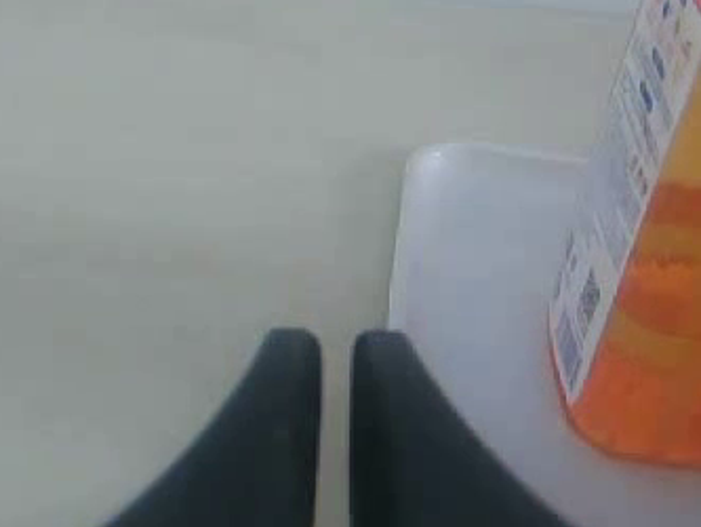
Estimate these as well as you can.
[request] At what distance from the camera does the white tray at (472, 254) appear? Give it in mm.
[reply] The white tray at (472, 254) sits about 456 mm away.
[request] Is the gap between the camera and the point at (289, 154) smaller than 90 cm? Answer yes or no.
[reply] Yes
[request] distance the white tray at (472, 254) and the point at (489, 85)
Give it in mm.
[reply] It comes to 167 mm.
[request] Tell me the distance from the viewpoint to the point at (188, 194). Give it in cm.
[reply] 46.8 cm.
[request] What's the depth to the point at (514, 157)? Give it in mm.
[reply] I'd say 522 mm.
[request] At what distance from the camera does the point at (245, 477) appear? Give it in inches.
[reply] Depth: 3.3 in.
